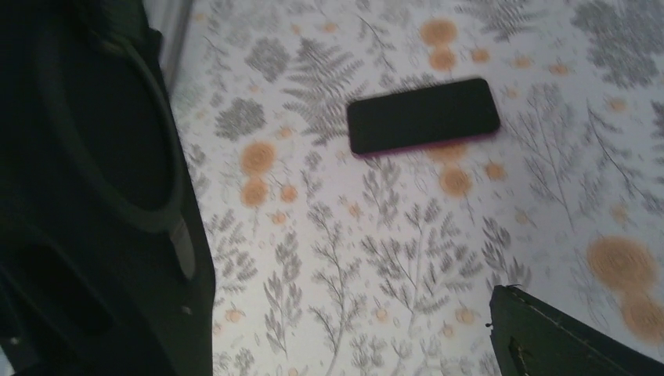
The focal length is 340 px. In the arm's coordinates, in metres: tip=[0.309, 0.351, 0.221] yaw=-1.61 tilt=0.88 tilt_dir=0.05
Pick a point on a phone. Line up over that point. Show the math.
Phone: at (445, 113)
Spot straight below the gripper: (372, 333)
Error right in the picture ≈ 0.083 m
Error up in the picture ≈ 0.201 m
Picture right, in the arm's axes = (cos(yaw), sin(yaw)) = (cos(-1.61), sin(-1.61)) = (-0.039, -0.999)
Picture up, in the arm's axes = (-sin(yaw), cos(yaw)) = (0.999, -0.039)
Move = error right × picture right + error up × picture up = 0.083 × (-0.039, -0.999) + 0.201 × (0.999, -0.039) = (0.198, -0.091) m
Goal = tip + move = (0.309, 0.351) + (0.198, -0.091) = (0.507, 0.260) m
Length of the move = √(0.198² + (-0.091)²) = 0.218 m
Lined up already (within 0.02 m)? 0.218 ≥ 0.02, so no
